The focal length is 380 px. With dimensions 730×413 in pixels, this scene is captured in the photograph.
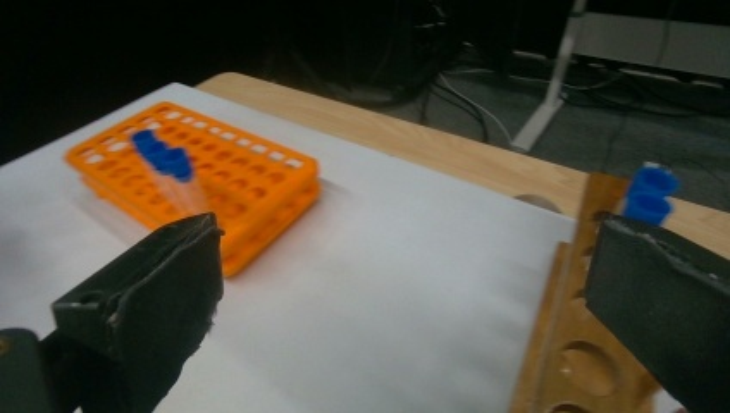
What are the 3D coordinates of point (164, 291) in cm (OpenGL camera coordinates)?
(-3.5, -1.5, -6.6)

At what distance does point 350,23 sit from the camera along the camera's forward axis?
1419mm

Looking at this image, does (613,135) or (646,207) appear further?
(613,135)

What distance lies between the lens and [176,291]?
0.070 metres

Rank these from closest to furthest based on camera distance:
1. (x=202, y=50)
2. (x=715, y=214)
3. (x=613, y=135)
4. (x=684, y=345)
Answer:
(x=684, y=345), (x=715, y=214), (x=202, y=50), (x=613, y=135)

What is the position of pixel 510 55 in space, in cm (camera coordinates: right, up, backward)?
(58.4, 59.9, -148.8)

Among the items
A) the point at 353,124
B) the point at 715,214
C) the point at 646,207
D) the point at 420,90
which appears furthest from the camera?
the point at 420,90

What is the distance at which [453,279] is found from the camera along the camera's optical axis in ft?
0.948

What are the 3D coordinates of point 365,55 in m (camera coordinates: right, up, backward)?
(0.007, 0.608, -1.514)

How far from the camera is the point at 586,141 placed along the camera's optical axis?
142.7 centimetres

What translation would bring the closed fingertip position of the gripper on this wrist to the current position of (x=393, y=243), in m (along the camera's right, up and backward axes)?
(0.016, -0.026, -0.207)

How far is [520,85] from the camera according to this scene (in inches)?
69.74

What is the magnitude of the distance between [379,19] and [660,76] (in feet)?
4.296

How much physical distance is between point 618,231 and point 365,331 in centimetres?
21.0

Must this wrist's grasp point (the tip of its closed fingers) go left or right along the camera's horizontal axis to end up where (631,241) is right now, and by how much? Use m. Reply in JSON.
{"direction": "right", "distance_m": 0.046}

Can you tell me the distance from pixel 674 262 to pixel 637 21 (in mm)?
1594

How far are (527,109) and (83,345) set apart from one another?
1.796m

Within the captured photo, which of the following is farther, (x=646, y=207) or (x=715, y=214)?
(x=715, y=214)

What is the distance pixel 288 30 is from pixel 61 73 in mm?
806

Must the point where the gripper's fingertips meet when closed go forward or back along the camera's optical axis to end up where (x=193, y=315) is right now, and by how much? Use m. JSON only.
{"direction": "back", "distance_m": 0.037}

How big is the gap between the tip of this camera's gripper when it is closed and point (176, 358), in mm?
65

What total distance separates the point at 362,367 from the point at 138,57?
3.976ft

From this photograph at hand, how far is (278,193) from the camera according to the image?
12.01 inches

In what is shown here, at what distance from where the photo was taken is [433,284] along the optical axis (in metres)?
0.287

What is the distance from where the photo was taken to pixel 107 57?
3.324 ft

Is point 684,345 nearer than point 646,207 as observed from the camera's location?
Yes

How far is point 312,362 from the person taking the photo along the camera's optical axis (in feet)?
0.822
